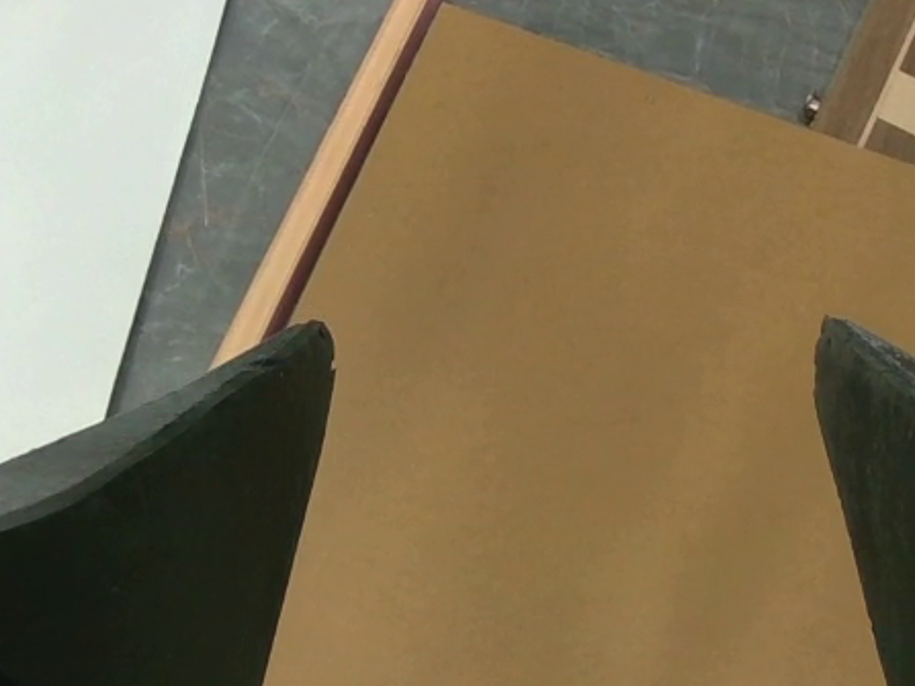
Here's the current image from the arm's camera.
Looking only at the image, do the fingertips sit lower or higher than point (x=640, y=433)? higher
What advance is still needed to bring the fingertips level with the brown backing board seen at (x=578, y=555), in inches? ~2.0 inches
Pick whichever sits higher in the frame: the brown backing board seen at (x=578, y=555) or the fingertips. the fingertips
